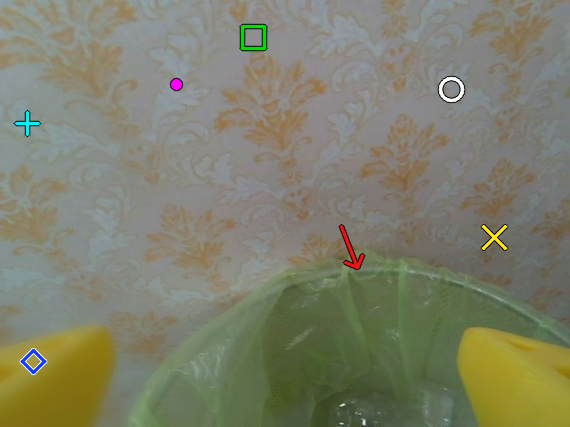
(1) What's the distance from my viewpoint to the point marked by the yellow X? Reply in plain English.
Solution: The point marked by the yellow X has a depth from the camera of 0.288 metres.
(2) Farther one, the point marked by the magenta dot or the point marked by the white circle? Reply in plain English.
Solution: Given the point marked by the magenta dot and the point marked by the white circle, the farther one from the lens is the point marked by the white circle.
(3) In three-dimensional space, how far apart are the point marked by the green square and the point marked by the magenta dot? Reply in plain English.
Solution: The point marked by the green square and the point marked by the magenta dot sit about 0.042 metres from each other.
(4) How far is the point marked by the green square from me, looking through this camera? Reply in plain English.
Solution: The point marked by the green square lies at roughly 0.160 metres from the camera.
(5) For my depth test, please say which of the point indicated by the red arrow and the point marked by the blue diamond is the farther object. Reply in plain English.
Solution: Out of the point indicated by the red arrow and the point marked by the blue diamond, the one further from the camera is the point indicated by the red arrow.
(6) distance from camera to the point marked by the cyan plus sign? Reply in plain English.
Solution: The distance between the lens and the point marked by the cyan plus sign is 0.156 metres.
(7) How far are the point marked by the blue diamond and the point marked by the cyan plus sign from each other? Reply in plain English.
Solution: Going straight from the point marked by the blue diamond to the point marked by the cyan plus sign covers 0.129 metres.
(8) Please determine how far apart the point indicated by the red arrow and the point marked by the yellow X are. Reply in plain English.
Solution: The actual distance between the point indicated by the red arrow and the point marked by the yellow X is close to 0.135 metres.
